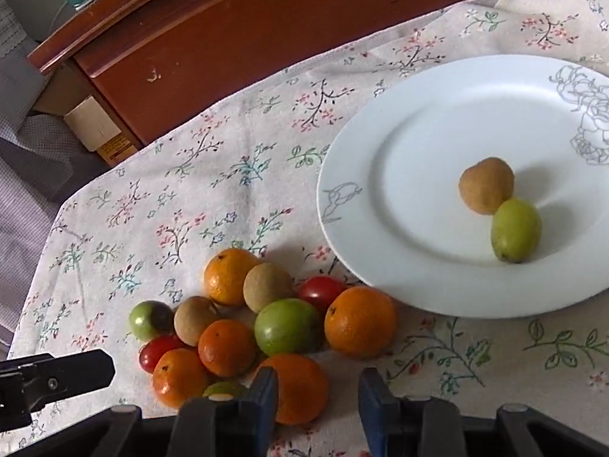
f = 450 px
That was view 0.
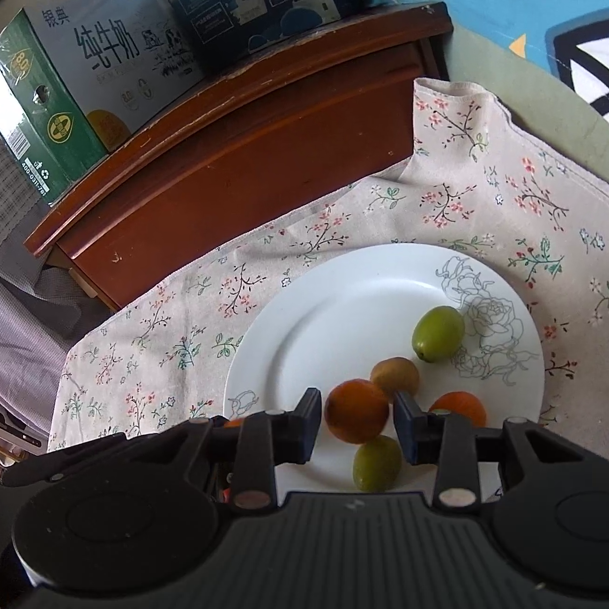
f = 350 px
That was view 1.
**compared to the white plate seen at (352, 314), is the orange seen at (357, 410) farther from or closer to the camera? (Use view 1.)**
closer

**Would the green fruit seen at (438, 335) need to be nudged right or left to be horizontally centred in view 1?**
left

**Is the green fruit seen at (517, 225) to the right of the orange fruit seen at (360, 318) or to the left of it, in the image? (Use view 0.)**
right

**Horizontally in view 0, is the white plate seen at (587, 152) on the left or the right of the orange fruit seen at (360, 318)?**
right

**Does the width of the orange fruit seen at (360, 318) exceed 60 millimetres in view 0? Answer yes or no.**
no

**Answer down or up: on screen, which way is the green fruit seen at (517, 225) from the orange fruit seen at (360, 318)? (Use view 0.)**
up

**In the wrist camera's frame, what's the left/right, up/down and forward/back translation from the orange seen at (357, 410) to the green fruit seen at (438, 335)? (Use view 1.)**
45 millimetres right, 27 millimetres up, 56 millimetres forward

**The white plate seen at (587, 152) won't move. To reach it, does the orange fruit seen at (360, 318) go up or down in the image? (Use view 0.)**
up

